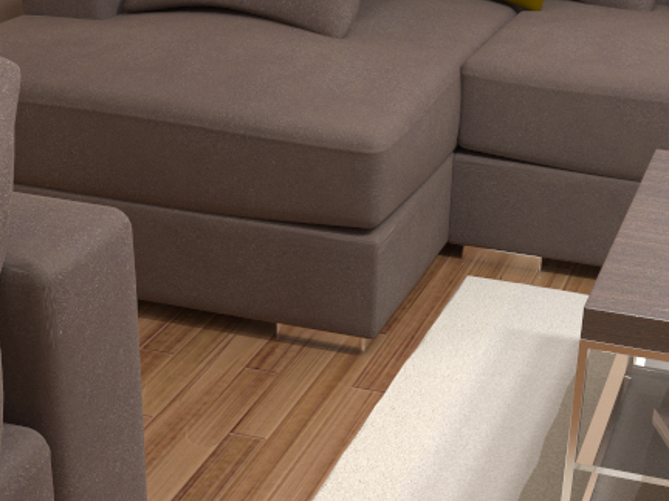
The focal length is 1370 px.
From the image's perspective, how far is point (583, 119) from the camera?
3.47 m

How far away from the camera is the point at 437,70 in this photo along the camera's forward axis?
3.45m

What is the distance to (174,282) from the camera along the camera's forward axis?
3.29 meters

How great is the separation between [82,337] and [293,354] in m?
1.38

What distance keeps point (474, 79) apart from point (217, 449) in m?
1.27

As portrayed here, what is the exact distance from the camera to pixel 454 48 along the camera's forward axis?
3.64 m

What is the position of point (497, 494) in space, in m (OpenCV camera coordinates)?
(0.32, 0.48, 2.65)

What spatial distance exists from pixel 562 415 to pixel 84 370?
139cm

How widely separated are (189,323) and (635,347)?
1463 millimetres

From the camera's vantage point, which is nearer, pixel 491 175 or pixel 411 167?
pixel 411 167

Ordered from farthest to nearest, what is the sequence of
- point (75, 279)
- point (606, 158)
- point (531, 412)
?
point (606, 158) → point (531, 412) → point (75, 279)

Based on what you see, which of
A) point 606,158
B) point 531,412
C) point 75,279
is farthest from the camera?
point 606,158

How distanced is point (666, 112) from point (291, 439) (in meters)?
1.29

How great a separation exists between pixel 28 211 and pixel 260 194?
1229 millimetres

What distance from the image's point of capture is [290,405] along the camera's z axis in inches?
117

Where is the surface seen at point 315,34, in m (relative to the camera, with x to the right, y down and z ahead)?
(-0.05, -0.55, 3.59)

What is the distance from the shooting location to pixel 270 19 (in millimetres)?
3709

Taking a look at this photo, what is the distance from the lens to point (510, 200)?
3622 millimetres

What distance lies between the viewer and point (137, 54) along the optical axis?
338 cm

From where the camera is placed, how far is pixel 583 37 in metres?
3.71

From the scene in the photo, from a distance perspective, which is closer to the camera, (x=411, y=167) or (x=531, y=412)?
(x=531, y=412)

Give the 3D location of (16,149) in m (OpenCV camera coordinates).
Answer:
(-0.75, -0.23, 3.30)
